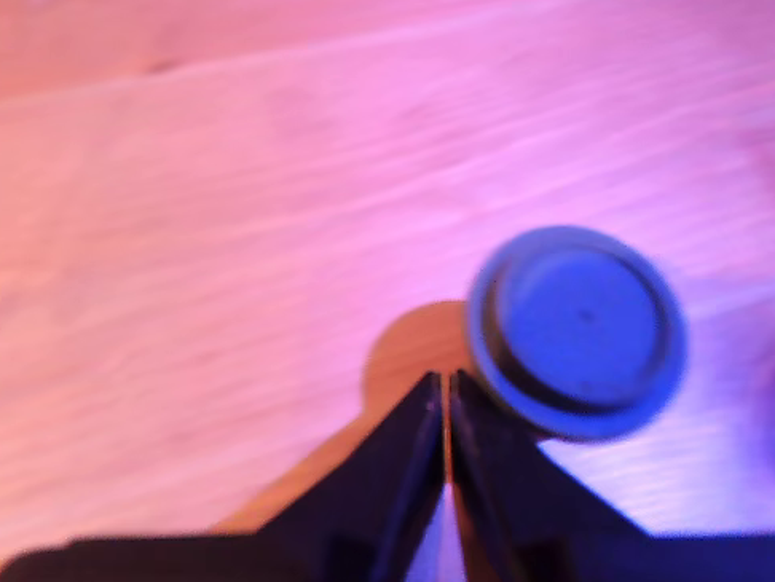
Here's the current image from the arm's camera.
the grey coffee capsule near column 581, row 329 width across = 0.04 m.
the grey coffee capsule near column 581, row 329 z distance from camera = 0.12 m.
